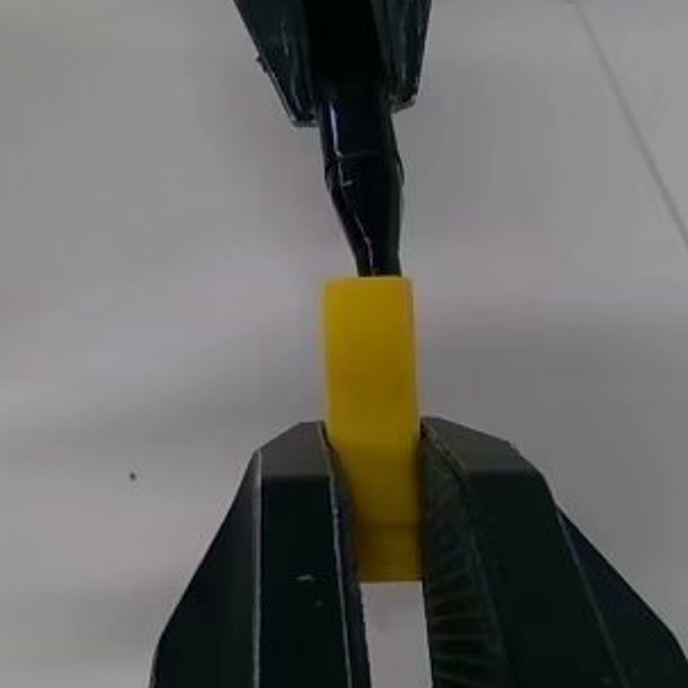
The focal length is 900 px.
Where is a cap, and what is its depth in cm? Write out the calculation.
Position in the image: (368, 391)
Edges: (368, 278), (377, 582)
Size in the image = sqrt((377 - 368)**2 + (582 - 278)**2) = 304 px
Actual size ~ 3.2 cm
Depth = focal length * actual size / size in the image = 900 * 3.2 / 304 = 9.5 cm
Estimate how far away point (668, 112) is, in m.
0.302
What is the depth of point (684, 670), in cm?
6.4
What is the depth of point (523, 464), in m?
0.079
